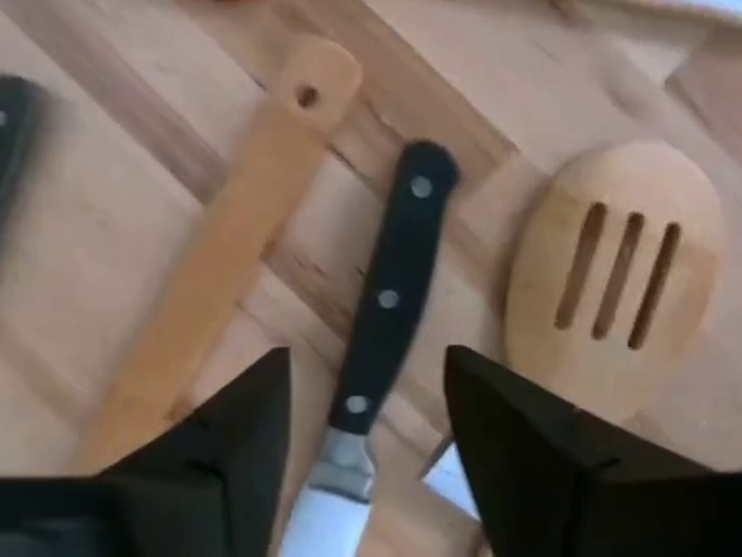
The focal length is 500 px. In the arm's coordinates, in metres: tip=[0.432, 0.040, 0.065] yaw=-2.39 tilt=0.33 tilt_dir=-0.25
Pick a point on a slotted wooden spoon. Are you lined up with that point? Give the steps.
Slotted wooden spoon: at (614, 271)
Where the gripper would land: (391, 322)
Gap right in the picture: about 0.070 m
Gap up in the picture: about 0.017 m
Picture right, in the arm's axes = (cos(yaw), sin(yaw)) = (cos(-2.39), sin(-2.39)) = (-0.731, -0.683)
Picture up, in the arm's axes = (-sin(yaw), cos(yaw)) = (0.683, -0.731)
Move = gap right * picture right + gap up * picture up = 0.070 * (-0.731, -0.683) + 0.017 * (0.683, -0.731) = (-0.040, -0.060) m
Target = tip + move = (0.432, 0.040) + (-0.040, -0.060) = (0.392, -0.020) m
Distance to move = sqrt((-0.040)^2 + (-0.060)^2) = 0.072 m
Lined up (within 0.02 m)? 0.072 >= 0.02, so no
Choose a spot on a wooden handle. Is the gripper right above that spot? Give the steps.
Wooden handle: at (238, 232)
Where the gripper would land: (391, 322)
Gap right in the picture: about -0.053 m
Gap up in the picture: about 0.029 m
Picture right, in the arm's axes = (cos(yaw), sin(yaw)) = (cos(-2.39), sin(-2.39)) = (-0.731, -0.683)
Picture up, in the arm's axes = (-sin(yaw), cos(yaw)) = (0.683, -0.731)
Move = gap right * picture right + gap up * picture up = -0.053 * (-0.731, -0.683) + 0.029 * (0.683, -0.731) = (0.059, 0.015) m
Target = tip + move = (0.432, 0.040) + (0.059, 0.015) = (0.491, 0.055) m
Distance to move = sqrt(0.059^2 + 0.015^2) = 0.061 m
Lined up (within 0.02 m)? 0.061 >= 0.02, so no
